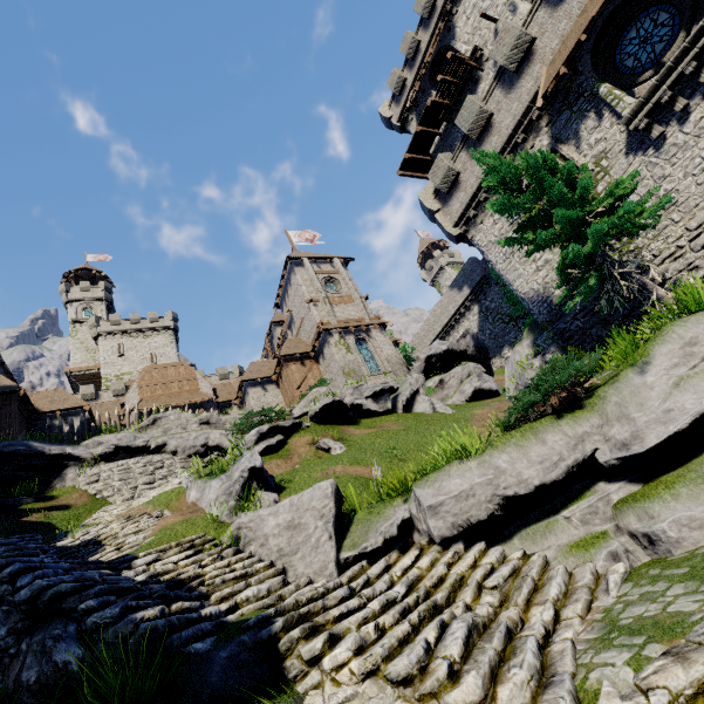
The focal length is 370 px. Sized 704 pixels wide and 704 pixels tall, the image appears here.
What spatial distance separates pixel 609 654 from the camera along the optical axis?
356 centimetres

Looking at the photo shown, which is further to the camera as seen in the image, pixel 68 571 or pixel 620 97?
pixel 620 97

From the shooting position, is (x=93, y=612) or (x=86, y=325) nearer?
(x=93, y=612)

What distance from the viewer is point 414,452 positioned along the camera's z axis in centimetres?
1324

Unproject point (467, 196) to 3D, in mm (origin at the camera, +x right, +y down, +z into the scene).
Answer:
(6325, -8484, 20836)

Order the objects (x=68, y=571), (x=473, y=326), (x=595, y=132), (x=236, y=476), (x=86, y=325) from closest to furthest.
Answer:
(x=68, y=571)
(x=236, y=476)
(x=595, y=132)
(x=473, y=326)
(x=86, y=325)

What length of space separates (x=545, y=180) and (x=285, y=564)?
1424 cm

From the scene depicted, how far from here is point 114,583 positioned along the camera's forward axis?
554 centimetres

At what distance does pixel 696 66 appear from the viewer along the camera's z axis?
12525 mm

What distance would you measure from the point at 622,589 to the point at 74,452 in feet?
68.1

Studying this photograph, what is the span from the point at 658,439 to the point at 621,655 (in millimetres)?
3811

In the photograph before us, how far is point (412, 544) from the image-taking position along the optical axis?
7326mm

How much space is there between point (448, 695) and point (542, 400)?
583 cm

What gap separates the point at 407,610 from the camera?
497 cm

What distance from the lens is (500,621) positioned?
14.7 ft

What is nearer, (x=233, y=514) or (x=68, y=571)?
(x=68, y=571)

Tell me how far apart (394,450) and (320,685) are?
9843 mm

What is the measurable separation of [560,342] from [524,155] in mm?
7932

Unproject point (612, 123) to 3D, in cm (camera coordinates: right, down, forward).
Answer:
(1011, -887, 1503)

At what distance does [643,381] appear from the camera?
668cm

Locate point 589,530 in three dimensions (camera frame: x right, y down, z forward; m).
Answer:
(4.03, 3.03, 6.38)

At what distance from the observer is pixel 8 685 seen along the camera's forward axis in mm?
4449

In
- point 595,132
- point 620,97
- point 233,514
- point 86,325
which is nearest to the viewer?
point 233,514
